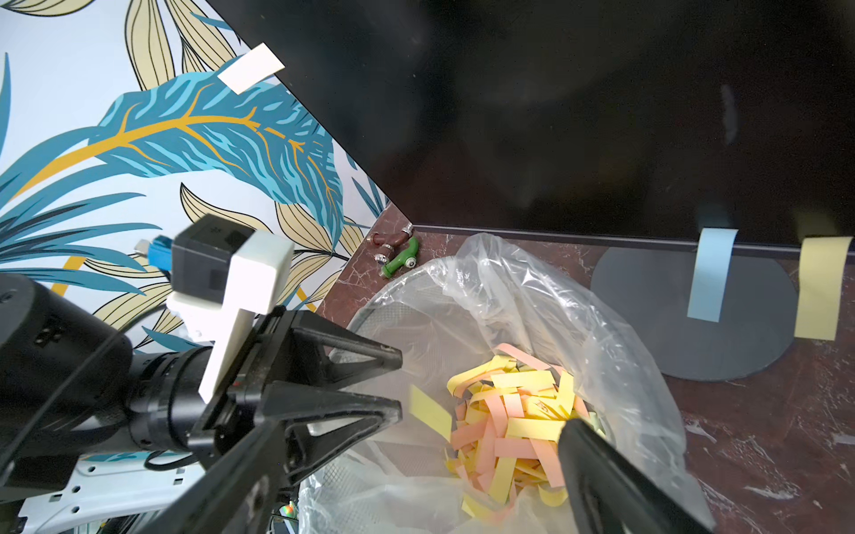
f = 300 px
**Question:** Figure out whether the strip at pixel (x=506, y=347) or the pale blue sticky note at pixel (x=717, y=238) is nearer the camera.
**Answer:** pale blue sticky note

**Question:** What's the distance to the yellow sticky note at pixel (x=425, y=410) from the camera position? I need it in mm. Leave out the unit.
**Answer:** 351

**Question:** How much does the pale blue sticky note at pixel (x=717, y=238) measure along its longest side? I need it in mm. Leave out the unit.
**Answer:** 70

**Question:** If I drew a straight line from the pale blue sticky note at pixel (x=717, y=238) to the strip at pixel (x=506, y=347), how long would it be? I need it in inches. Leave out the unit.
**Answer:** 7.9

